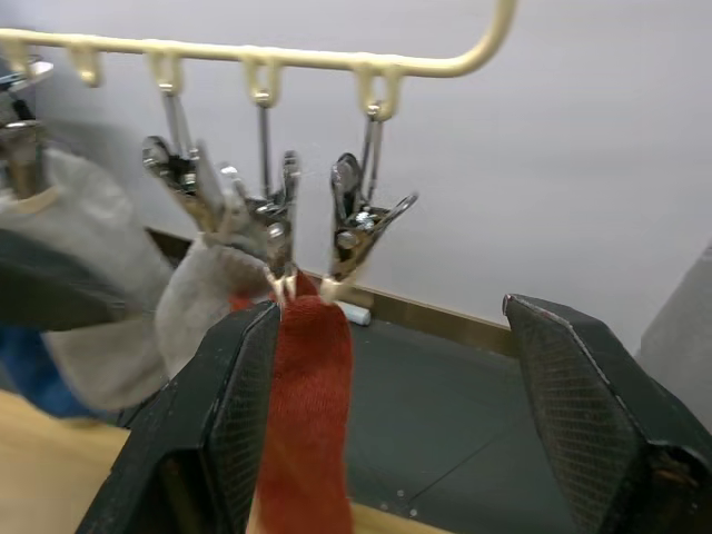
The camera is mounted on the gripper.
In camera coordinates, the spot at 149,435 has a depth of 6.1 centimeters.
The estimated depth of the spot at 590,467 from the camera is 6.8 centimeters.
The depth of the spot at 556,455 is 7.9 centimeters.
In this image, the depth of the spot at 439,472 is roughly 90.3 centimeters.
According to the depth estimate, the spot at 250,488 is 7.6 centimeters from the camera.
